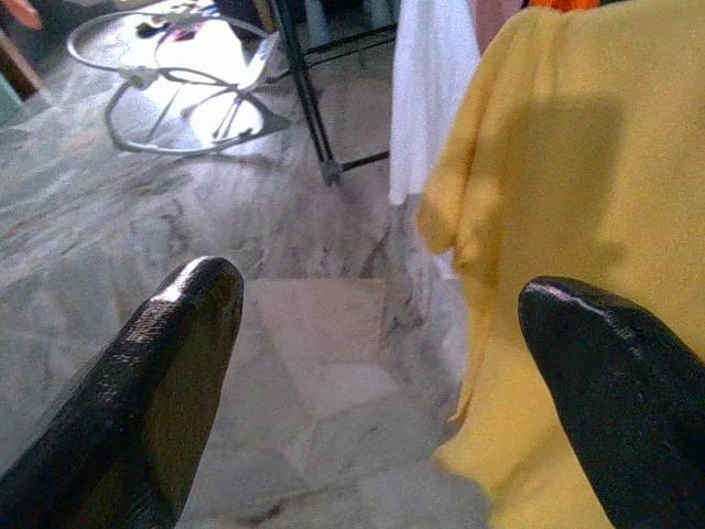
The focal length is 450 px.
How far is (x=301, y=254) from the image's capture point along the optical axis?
1065mm

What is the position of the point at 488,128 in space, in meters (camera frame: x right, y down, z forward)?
(0.076, -0.078, 0.259)

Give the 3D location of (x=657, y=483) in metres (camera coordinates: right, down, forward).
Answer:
(0.042, 0.031, 0.063)

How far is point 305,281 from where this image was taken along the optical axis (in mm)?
1007

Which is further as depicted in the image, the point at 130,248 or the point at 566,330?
the point at 130,248

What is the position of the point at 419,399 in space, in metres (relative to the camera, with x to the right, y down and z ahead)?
(0.111, 0.243, 0.803)

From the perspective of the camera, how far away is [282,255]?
107.4 cm

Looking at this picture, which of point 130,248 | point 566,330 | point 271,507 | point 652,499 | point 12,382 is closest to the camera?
point 652,499

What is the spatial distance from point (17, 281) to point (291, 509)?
39.25 inches

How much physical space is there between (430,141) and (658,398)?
50.6cm

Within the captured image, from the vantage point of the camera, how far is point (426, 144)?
54.1 cm

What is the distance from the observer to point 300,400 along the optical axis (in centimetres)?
83.9

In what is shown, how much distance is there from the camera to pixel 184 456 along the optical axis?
0.072 meters

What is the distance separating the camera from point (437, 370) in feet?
2.716

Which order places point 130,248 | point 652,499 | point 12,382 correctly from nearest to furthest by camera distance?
1. point 652,499
2. point 12,382
3. point 130,248

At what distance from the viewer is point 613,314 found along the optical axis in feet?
0.241

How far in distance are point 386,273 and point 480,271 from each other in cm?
66.6

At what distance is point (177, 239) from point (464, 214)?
1039mm

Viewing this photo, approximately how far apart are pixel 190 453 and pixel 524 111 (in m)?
0.236

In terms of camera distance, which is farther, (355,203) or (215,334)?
(355,203)

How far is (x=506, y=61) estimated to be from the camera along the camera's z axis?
0.238 metres

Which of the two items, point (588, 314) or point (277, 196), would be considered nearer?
point (588, 314)

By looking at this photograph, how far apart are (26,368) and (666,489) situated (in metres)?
1.230
